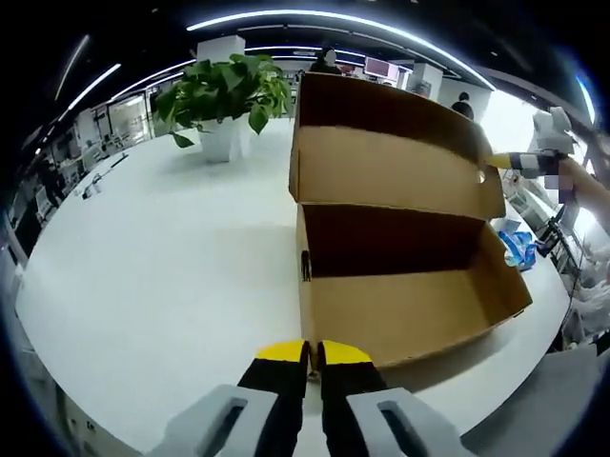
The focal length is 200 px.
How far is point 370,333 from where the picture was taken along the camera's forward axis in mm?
193

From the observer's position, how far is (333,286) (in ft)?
0.75

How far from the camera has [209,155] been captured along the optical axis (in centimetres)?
44.1

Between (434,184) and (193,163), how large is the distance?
1.878 ft

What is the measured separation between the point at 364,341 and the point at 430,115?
30.2 cm

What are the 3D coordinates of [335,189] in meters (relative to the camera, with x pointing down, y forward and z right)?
(-0.065, 0.220, 0.024)

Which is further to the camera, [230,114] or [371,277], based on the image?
[230,114]

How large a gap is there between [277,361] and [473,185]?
1.151 ft

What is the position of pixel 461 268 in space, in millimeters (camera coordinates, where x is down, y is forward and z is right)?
(34, 257, 234)

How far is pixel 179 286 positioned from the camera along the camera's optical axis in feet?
0.71

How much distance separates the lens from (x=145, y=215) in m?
0.30

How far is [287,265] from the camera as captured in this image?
0.846 feet

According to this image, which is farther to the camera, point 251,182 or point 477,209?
point 251,182

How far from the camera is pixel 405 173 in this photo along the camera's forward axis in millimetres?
227

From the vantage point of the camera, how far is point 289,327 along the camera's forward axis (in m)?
0.20

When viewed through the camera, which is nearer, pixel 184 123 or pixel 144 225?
pixel 144 225

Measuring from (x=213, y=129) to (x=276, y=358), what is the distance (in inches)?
19.21

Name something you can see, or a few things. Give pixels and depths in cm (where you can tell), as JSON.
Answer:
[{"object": "potted plant", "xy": [225, 90], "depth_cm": 28.4}, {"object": "white table", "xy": [161, 257], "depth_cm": 24.1}, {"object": "shoe box", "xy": [410, 315], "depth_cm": 20.8}, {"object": "blue packet", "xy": [518, 248]}]
